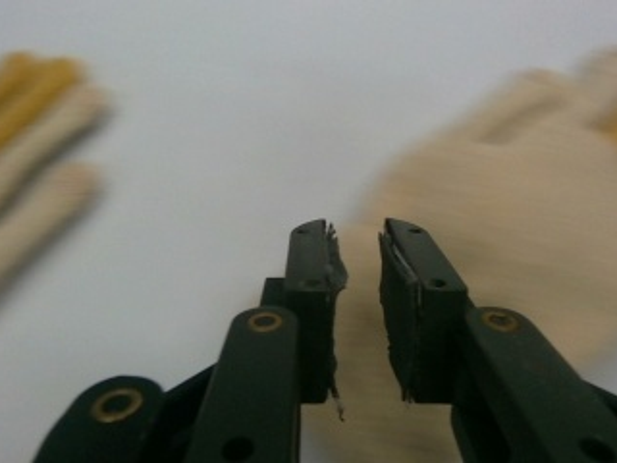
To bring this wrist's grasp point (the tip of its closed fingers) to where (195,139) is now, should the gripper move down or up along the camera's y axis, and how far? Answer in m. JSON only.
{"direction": "up", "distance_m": 0.048}

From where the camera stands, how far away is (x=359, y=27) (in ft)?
0.682

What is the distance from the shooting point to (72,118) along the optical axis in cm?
19.6

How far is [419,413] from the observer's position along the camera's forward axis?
11.7 centimetres

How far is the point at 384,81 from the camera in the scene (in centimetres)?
19.4

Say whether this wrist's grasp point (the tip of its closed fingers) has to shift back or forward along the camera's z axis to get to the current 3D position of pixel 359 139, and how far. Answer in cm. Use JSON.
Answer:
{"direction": "forward", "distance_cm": 7.0}

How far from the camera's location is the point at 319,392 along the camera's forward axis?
3.10 inches

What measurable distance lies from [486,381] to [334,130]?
140mm

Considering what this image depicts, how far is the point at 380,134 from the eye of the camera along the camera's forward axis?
0.600ft

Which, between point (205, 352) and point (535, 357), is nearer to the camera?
point (535, 357)

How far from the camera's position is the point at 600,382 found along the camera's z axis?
13.6 cm

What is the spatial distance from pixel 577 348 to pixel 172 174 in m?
0.169

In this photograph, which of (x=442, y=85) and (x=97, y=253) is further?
(x=442, y=85)

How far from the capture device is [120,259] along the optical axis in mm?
167

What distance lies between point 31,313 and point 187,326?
0.197ft

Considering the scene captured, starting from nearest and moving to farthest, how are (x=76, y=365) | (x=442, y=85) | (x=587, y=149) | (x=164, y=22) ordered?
(x=76, y=365) → (x=587, y=149) → (x=442, y=85) → (x=164, y=22)

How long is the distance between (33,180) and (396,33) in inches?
7.11

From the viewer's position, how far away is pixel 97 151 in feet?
0.620

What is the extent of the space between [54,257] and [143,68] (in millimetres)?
101

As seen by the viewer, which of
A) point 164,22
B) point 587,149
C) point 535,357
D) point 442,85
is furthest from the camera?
point 164,22

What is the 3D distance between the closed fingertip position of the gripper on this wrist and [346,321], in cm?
3.0

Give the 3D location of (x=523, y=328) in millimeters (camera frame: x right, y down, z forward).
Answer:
(36, 16, 69)

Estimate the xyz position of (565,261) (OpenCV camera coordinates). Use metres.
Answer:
(0.095, 0.011, 0.152)

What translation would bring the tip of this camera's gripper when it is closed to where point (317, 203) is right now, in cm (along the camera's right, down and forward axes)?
(-0.8, -1.8, 6.0)

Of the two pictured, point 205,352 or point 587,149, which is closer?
point 205,352

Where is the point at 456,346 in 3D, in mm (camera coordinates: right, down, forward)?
(27, 21, 75)

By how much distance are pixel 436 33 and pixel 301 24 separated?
0.068 metres
